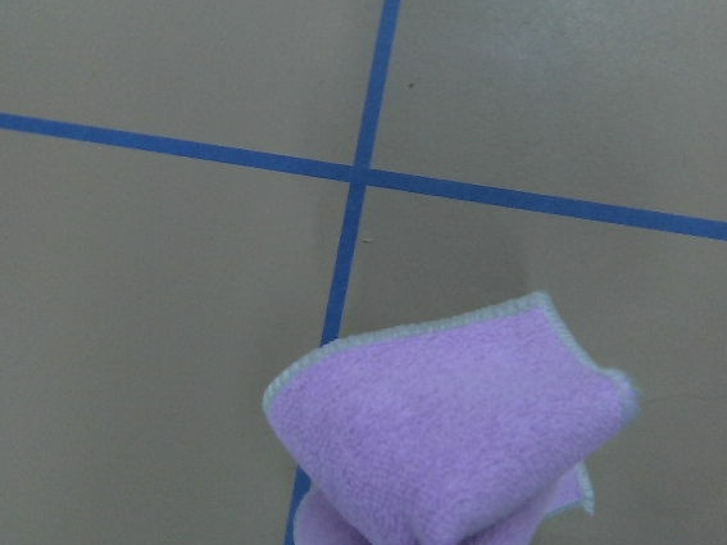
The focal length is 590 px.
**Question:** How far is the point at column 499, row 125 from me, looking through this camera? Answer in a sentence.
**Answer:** In camera coordinates, the point at column 499, row 125 has a depth of 34.0 cm.

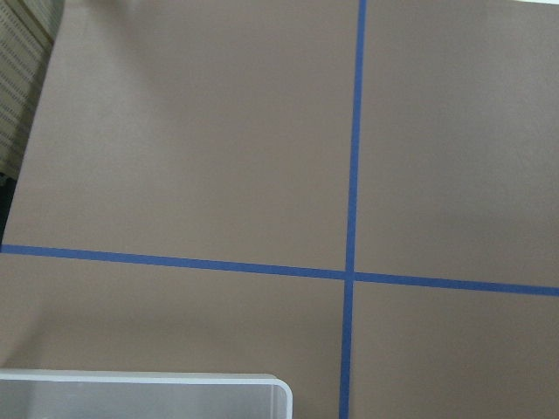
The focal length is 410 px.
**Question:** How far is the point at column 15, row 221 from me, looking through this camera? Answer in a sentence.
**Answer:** In camera coordinates, the point at column 15, row 221 has a depth of 47.6 cm.

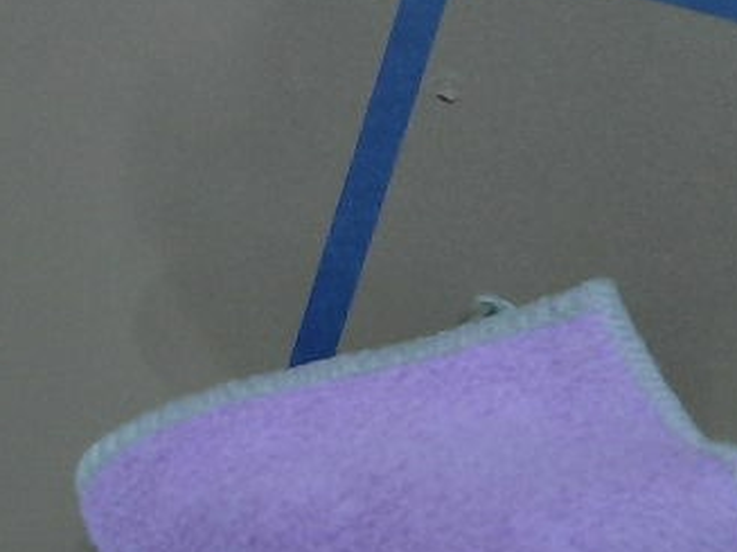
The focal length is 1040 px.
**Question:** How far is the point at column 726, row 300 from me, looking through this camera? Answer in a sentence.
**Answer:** In camera coordinates, the point at column 726, row 300 has a depth of 23.9 cm.

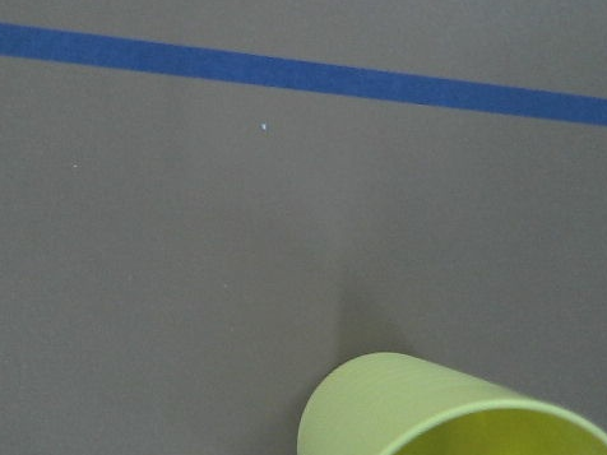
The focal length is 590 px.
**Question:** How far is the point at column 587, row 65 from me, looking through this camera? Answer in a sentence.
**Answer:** In camera coordinates, the point at column 587, row 65 has a depth of 20.8 cm.

